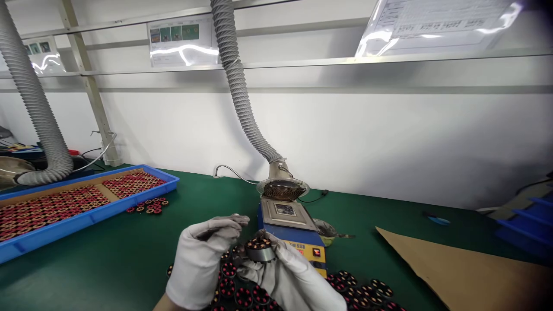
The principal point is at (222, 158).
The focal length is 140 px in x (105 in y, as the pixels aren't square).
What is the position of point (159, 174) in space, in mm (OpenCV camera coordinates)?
(-368, 128, 805)

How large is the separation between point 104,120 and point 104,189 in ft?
1.871

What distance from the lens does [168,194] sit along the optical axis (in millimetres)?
672

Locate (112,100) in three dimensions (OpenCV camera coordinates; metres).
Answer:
(-0.707, -0.483, 0.880)

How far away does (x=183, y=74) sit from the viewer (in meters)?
0.668

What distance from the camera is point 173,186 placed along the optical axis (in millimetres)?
684

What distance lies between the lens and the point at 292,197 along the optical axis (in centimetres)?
50.5

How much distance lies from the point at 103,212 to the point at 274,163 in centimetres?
68.0

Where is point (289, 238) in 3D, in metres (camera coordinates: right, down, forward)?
(0.171, 0.272, 0.351)

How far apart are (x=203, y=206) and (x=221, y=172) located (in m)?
0.356

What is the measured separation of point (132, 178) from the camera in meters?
0.788

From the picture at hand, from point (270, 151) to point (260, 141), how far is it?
0.076 m

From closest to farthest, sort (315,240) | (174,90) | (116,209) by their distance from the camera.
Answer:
(315,240) → (116,209) → (174,90)

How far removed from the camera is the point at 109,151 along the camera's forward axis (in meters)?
0.975

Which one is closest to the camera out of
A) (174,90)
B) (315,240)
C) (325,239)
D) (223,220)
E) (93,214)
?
(223,220)

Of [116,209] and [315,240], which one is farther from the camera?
[116,209]

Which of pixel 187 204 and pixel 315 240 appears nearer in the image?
pixel 315 240

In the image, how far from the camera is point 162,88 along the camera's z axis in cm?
75.8

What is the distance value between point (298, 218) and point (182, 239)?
37.3cm

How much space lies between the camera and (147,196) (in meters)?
0.589

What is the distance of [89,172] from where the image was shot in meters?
0.842

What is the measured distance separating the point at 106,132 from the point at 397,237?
1.506 m
